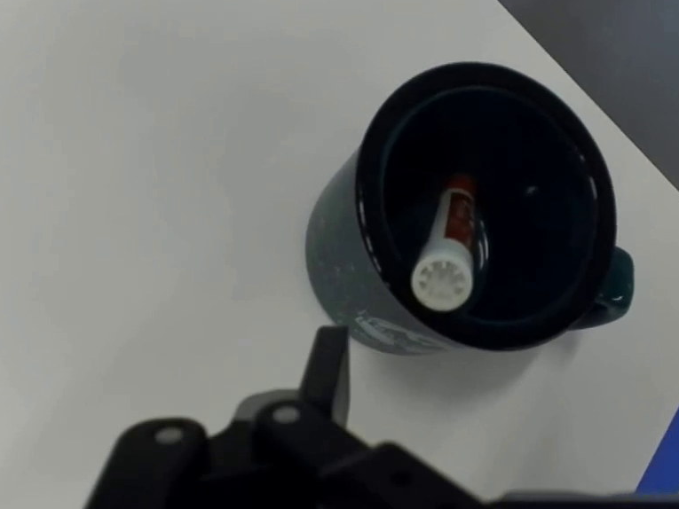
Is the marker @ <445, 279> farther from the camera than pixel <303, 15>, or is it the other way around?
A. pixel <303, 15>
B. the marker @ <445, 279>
A.
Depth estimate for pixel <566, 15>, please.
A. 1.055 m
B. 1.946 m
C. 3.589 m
A.
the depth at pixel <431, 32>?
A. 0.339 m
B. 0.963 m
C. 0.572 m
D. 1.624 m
A.
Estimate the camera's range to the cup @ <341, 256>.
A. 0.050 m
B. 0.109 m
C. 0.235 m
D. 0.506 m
C.
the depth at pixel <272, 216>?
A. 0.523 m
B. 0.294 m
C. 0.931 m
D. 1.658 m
B.
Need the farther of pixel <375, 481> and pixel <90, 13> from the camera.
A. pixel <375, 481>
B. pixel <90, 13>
B.
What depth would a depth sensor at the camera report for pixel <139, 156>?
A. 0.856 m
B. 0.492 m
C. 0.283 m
C.
